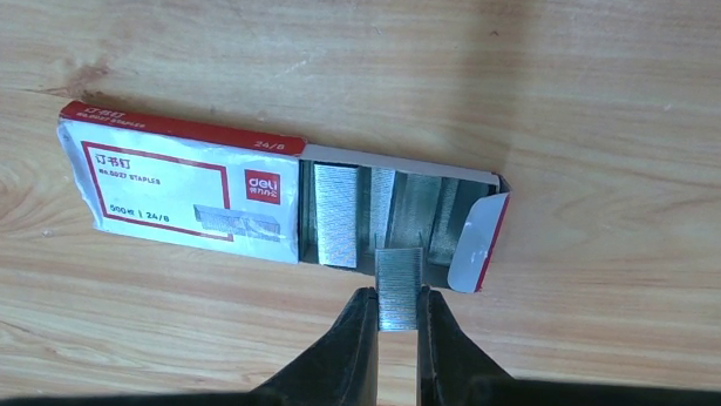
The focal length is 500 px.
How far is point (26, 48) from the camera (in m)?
0.137
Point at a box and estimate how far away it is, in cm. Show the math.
Position in the image: (249, 193)
Edge pixels: (71, 163), (497, 234)
Span in the image = √((497 − 71)² + (234 − 163)²) = 432 px
Actual span ≈ 12.4 cm
Distance = focal length × actual span / span in the image = 500 × 12.4 / 432 = 14.4 cm
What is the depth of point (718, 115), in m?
0.123
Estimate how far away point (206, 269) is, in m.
0.180
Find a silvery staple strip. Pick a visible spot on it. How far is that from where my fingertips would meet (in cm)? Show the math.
Where the fingertips would meet: pixel (374, 303), depth ≈ 14.9 cm
Silvery staple strip: pixel (398, 262), depth ≈ 13.7 cm
Ahead = object depth − fingertip depth = 13.7 − 14.9 = -1.2 cm
Right of the fingertips ≈ 0.7 cm
Down from the fingertips ≈ -1.3 cm
Distance = √(ahead² + right² + down²) = √((-1.2)² + 0.7² + (-1.3)²) = 1.9 cm
